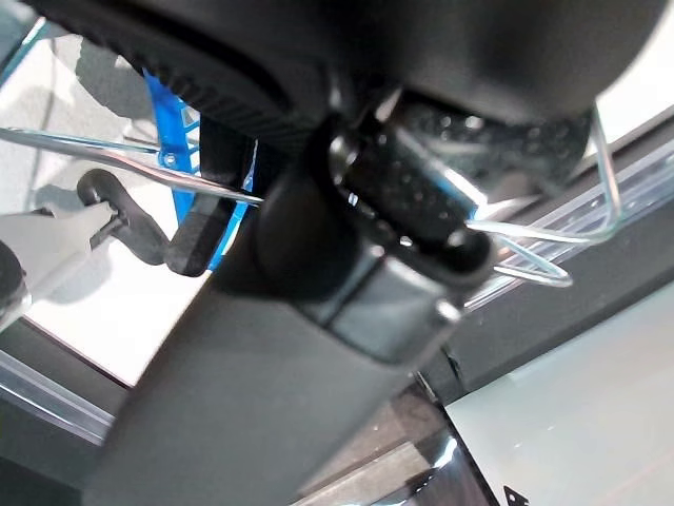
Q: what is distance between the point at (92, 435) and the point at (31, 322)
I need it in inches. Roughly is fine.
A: approx 9 inches
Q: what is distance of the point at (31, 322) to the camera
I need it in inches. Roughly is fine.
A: It's roughly 21 inches from the lens.
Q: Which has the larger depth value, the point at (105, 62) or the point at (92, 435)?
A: The point at (92, 435) is the more distant one.
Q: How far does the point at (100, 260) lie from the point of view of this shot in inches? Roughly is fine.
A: Approximately 21 inches.
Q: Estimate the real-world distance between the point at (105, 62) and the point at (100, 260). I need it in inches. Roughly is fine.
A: About 12 inches, straight-line.
